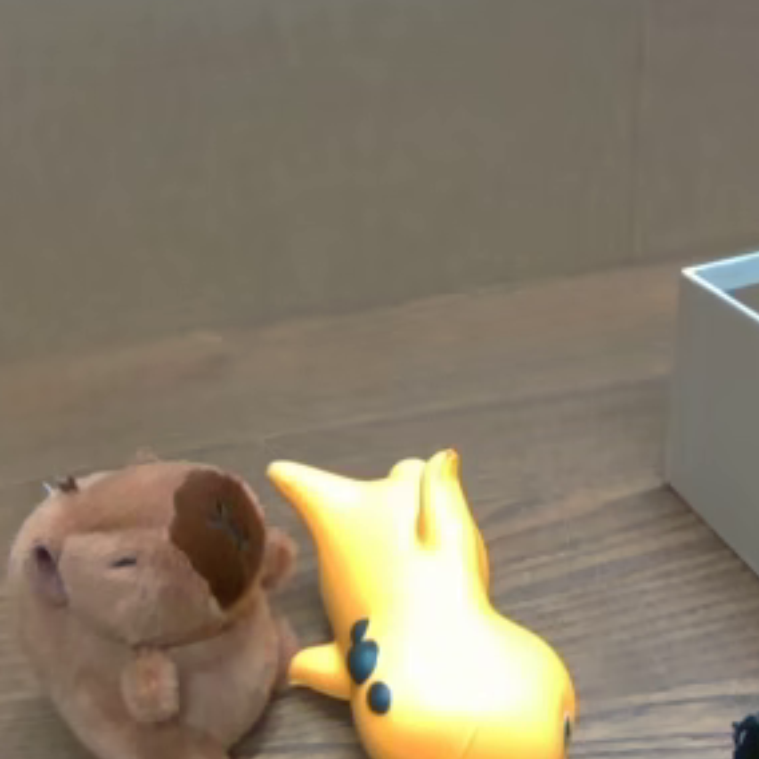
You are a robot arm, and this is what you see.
If the brown plush animal were picked up and set down at the yellow toy, which way would it have moved across the image: left or right?
right
Is the brown plush animal down or up from the yellow toy as it appears in the image?
up
Quick check: is the brown plush animal less than 0.06 m wide?
no
